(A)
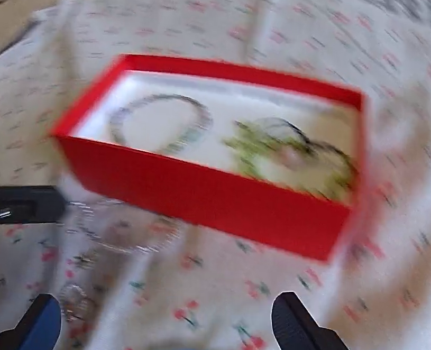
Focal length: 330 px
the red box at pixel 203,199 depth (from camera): 176 millimeters.
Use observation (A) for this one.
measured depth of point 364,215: 191 millimeters.
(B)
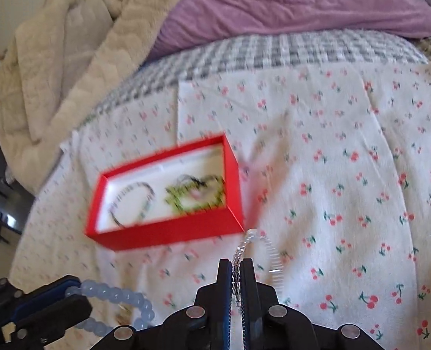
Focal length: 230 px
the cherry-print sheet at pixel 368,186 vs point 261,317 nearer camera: Point 261,317.
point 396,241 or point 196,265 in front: Point 396,241.
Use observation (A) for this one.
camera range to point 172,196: 186 millimeters.
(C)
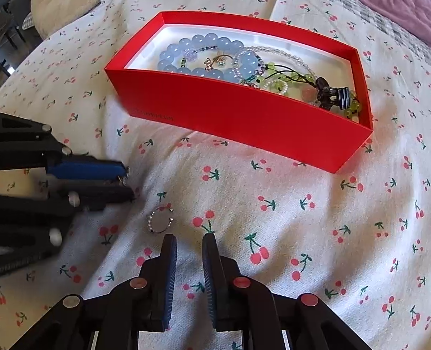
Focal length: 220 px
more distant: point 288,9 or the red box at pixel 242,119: Point 288,9.
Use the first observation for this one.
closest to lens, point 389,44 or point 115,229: Point 115,229.
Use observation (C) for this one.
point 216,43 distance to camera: 156 millimeters.
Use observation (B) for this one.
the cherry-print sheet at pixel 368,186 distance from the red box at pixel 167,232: 212 millimeters.
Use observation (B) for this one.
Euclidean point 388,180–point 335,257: 102 millimeters.
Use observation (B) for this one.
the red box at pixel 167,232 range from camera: 228 millimeters.
